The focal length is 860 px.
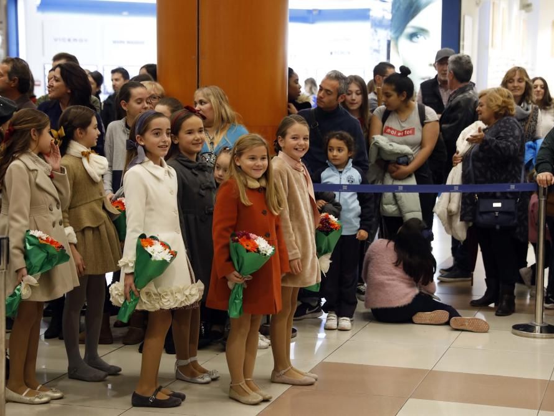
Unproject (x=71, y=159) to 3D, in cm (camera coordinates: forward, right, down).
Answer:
(486, -117, -27)

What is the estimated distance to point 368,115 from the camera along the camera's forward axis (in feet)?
24.1

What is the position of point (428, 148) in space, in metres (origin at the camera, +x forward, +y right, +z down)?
(7.09, 1.25, -0.49)

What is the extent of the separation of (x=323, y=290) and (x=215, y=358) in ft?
4.33

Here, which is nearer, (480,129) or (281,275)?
(281,275)

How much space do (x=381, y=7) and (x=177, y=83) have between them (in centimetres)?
896

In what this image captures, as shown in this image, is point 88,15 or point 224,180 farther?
point 88,15

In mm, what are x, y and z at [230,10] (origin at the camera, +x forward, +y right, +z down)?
(6349, -346, -1463)

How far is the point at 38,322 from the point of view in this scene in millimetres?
4566

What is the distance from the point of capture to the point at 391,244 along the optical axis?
21.9 ft

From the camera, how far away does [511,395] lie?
4732 millimetres

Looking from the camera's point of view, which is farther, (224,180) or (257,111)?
(257,111)

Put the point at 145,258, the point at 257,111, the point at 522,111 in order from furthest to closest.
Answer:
1. the point at 522,111
2. the point at 257,111
3. the point at 145,258

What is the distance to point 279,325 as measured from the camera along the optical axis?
4848mm

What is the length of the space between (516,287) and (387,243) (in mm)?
2018

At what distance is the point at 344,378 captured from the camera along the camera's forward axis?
504 cm

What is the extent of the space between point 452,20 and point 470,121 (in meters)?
7.40

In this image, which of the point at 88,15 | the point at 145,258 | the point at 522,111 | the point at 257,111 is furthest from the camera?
the point at 88,15

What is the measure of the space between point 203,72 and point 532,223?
338cm

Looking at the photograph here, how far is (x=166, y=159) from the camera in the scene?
16.7 feet

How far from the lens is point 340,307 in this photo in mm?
6429

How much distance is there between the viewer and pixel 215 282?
4.54 meters

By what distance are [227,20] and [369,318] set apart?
253 cm
